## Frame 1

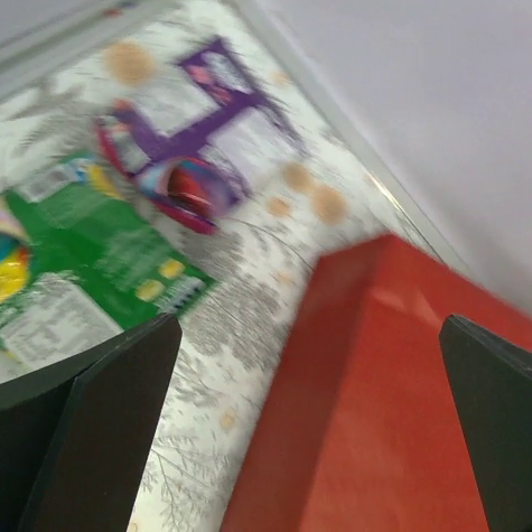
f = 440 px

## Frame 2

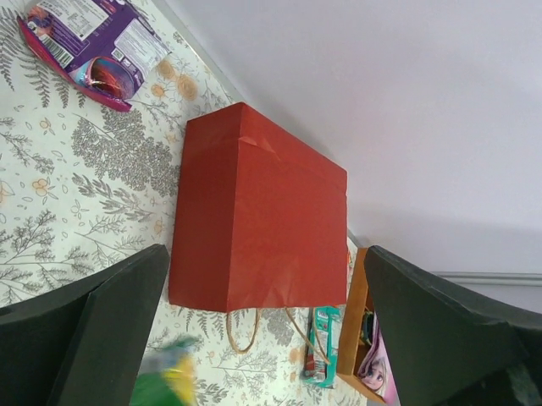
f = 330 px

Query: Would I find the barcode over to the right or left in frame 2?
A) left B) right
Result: A)
